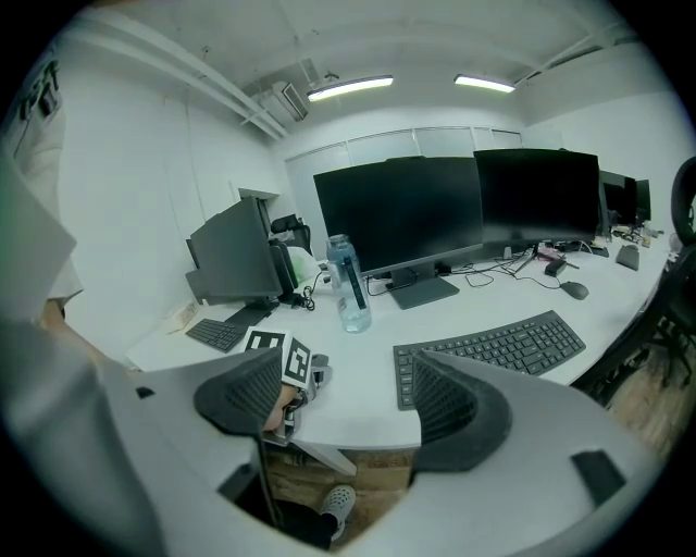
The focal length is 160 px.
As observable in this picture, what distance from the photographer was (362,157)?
241.0cm

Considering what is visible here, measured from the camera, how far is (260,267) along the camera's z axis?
488mm

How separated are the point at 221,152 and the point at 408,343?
2541 millimetres

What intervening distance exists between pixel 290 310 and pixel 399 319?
1.392ft

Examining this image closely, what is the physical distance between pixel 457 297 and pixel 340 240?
1.324ft

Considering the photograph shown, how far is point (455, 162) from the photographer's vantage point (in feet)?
1.339

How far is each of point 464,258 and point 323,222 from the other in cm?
257.0

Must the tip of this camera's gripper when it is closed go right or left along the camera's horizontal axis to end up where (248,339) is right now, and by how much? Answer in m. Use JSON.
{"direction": "left", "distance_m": 0.125}

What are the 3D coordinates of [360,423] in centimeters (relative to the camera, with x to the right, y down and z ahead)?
(2.0, 24.3, 20.8)

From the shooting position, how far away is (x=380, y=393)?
0.255m

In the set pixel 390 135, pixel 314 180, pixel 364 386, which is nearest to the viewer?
pixel 364 386

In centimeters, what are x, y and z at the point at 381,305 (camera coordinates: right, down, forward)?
(11.0, 11.0, 53.5)

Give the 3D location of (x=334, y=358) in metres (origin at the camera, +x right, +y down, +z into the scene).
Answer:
(-0.033, 0.204, 0.361)

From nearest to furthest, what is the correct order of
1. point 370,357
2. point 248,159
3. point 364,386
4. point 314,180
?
point 364,386 → point 370,357 → point 314,180 → point 248,159

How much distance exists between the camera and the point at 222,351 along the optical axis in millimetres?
438

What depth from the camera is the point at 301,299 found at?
66.5 cm

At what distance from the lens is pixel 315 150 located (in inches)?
96.06

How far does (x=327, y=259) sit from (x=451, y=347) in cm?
33.2

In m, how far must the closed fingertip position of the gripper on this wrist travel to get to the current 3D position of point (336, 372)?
0.269

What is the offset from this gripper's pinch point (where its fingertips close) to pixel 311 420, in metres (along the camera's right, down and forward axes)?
(-0.056, 0.204, 0.118)

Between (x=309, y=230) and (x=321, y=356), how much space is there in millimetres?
1646

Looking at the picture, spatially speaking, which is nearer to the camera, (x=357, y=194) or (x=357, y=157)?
(x=357, y=194)

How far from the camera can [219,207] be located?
1.426 metres

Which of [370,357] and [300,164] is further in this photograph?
[300,164]

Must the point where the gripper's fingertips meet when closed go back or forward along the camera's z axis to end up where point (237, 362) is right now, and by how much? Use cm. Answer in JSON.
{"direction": "back", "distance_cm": 4.7}

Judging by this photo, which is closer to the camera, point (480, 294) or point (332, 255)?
point (332, 255)

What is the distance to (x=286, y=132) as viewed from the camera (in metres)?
2.237
